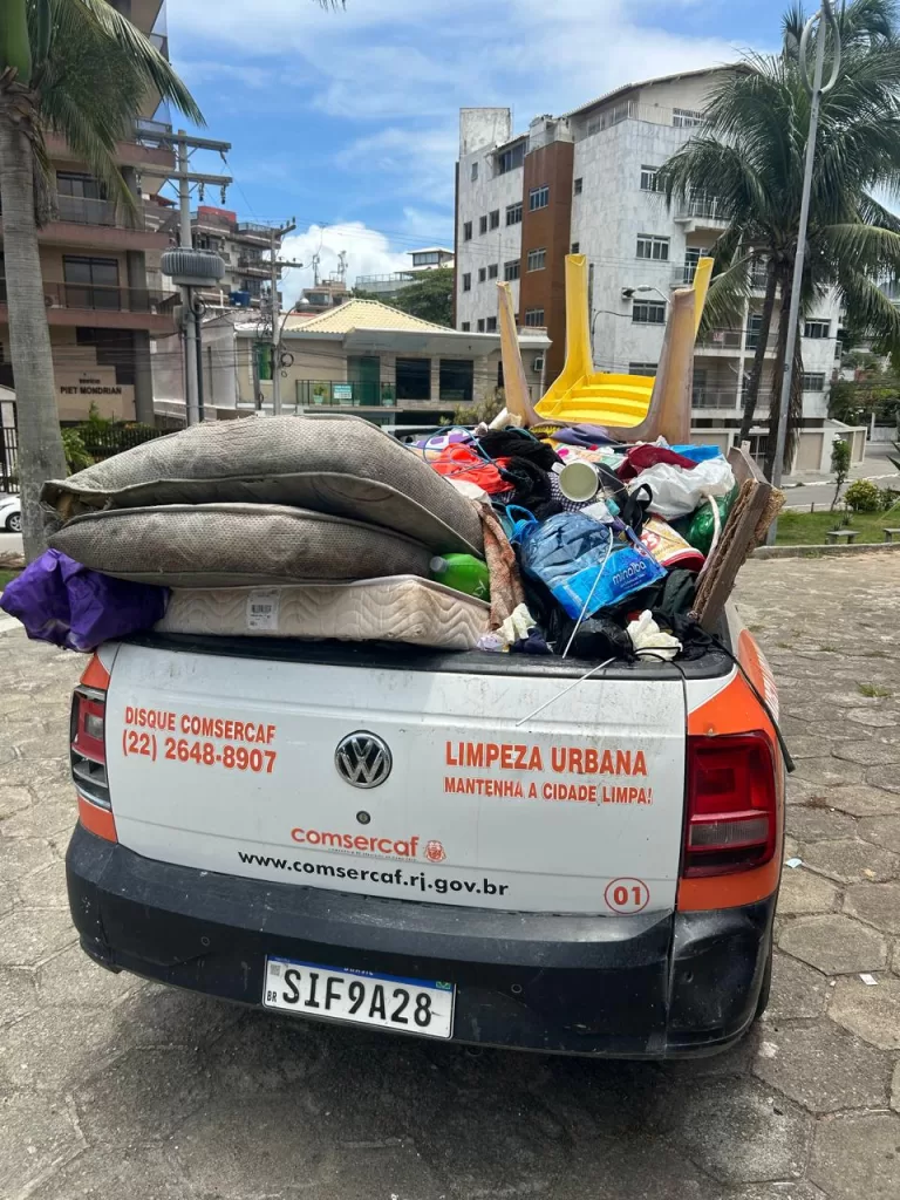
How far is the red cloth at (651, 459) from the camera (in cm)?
357.4
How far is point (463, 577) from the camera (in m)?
2.430
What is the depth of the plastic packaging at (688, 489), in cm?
310.9
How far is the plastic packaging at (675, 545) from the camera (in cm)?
278.9
